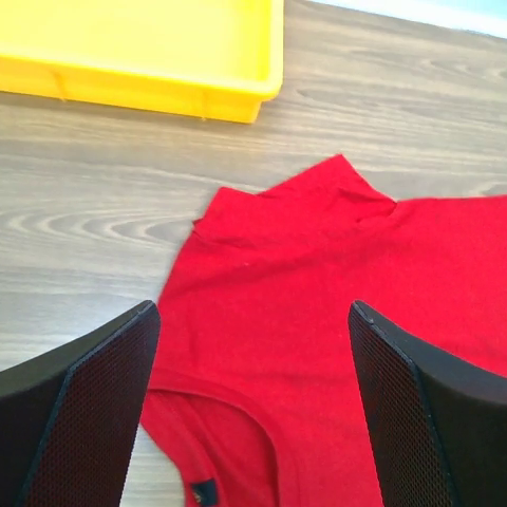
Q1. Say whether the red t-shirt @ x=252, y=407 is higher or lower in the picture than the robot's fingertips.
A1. lower

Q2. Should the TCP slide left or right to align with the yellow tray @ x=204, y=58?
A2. left

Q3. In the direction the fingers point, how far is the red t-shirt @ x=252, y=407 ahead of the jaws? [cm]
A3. 3.1

